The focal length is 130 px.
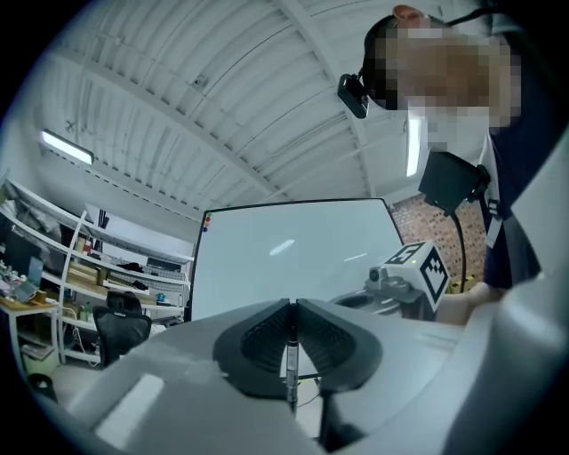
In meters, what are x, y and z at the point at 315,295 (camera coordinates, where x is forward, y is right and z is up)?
(0.552, 0.119, -0.281)

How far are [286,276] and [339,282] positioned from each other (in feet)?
0.794

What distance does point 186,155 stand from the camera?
4.571ft

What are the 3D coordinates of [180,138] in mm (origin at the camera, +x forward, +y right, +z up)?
(1170, -1288, 1129)

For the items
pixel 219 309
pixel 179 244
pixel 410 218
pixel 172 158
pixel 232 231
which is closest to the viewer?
pixel 219 309

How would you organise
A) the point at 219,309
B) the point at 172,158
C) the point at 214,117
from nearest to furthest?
1. the point at 219,309
2. the point at 214,117
3. the point at 172,158

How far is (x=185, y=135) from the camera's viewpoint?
102.8 centimetres

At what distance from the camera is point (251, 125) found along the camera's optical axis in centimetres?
124.4

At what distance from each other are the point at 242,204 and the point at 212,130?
4.558 feet

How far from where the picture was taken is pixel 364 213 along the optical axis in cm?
73.6

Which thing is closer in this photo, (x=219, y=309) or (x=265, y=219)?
(x=219, y=309)

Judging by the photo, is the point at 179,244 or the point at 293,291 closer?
the point at 293,291

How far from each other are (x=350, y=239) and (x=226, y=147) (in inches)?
67.29

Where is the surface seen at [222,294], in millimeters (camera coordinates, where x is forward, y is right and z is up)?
(554, -301, -292)

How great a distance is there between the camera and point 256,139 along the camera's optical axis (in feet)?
4.627

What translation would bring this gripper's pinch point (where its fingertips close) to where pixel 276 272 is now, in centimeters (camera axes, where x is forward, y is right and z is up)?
(49.1, -5.8, -13.4)

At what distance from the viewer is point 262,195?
225.6 cm

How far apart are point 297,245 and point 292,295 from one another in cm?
23.5

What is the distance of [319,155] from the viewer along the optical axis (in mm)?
1677

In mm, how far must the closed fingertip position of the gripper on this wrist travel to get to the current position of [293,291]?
498

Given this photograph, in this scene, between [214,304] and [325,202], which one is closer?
[214,304]

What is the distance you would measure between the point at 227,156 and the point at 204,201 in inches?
46.58

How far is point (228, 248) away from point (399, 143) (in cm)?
246.8

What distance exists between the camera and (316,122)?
1.263 m

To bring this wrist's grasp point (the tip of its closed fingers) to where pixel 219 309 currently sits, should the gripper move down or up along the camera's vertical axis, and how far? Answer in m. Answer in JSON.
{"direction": "down", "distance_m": 0.302}

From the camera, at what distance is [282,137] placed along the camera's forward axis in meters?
1.413

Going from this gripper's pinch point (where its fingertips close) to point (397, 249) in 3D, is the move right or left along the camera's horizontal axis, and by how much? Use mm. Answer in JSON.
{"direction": "right", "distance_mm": 609}
